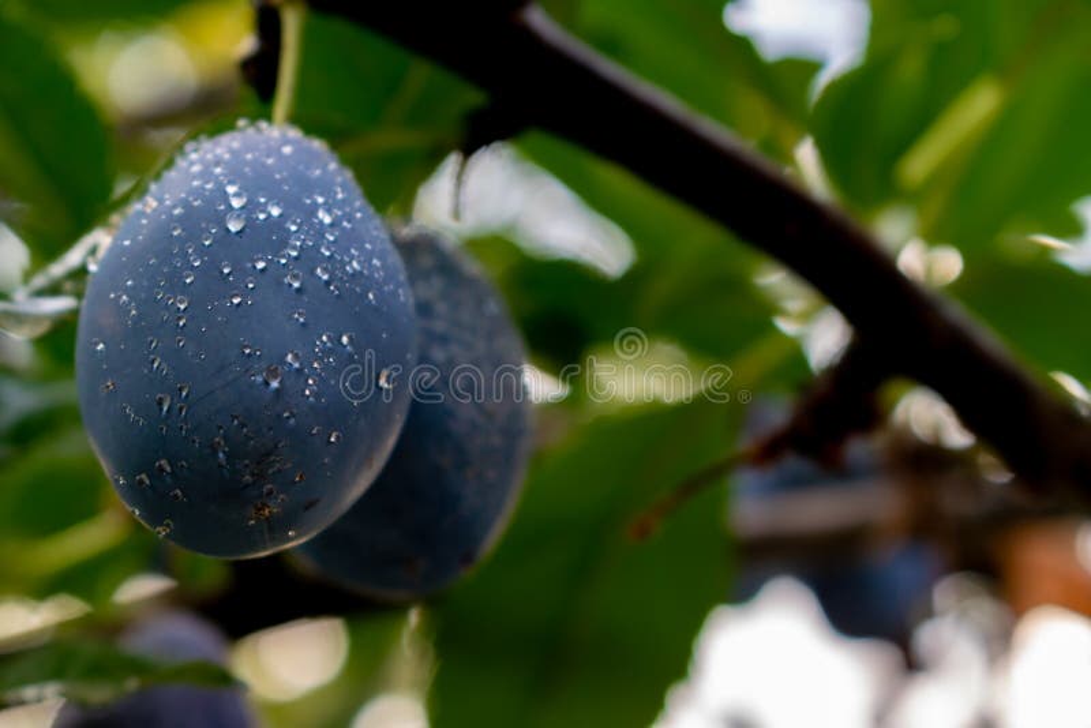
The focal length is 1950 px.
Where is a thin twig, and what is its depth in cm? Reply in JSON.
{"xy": [686, 492], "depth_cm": 25.3}
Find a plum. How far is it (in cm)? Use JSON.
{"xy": [244, 344], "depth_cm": 18.1}
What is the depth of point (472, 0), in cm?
19.9
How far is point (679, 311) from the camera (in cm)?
27.6
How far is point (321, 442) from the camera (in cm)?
18.2
